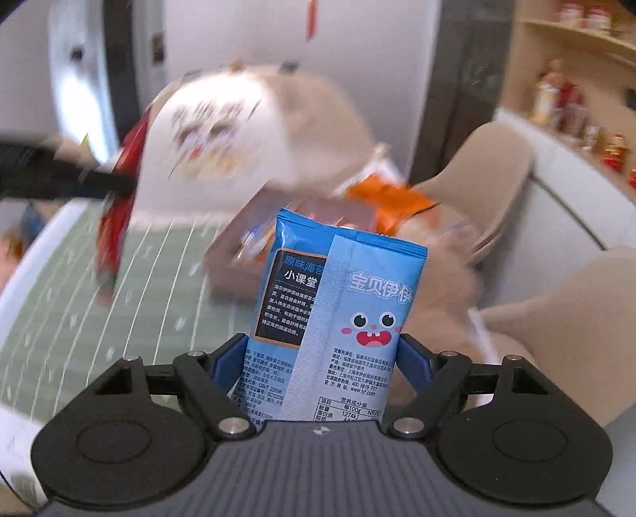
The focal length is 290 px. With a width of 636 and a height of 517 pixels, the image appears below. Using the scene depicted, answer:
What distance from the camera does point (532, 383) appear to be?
0.067 m

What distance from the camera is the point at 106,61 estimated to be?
202.5cm

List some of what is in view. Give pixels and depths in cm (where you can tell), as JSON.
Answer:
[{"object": "light blue snack packet", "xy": [338, 310], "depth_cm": 11.8}, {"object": "green mat", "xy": [131, 294], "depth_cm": 38.3}, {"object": "orange packet", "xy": [394, 203], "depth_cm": 45.9}, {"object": "dark blurred bar", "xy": [60, 175]}, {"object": "red packet", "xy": [119, 215], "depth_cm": 15.8}, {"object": "brown tray", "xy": [247, 255]}]

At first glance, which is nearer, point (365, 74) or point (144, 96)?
point (365, 74)

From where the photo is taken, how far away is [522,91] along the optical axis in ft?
3.097

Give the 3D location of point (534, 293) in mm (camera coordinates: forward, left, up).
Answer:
(952, -846, -99)

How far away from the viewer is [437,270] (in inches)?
12.48

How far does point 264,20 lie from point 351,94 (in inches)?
31.57

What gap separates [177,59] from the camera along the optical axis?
1.459 m

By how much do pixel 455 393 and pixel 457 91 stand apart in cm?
183.8

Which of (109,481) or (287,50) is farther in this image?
(287,50)

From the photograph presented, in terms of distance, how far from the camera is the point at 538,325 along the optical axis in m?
0.703

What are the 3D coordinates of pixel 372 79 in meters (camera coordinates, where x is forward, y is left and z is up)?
(1.713, -0.352, 1.290)

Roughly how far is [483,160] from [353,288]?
125.0cm

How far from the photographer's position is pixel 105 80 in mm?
2095

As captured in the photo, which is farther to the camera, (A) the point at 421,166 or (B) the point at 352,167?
(A) the point at 421,166

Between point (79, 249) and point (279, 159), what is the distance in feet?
1.450

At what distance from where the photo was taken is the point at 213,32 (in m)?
1.372
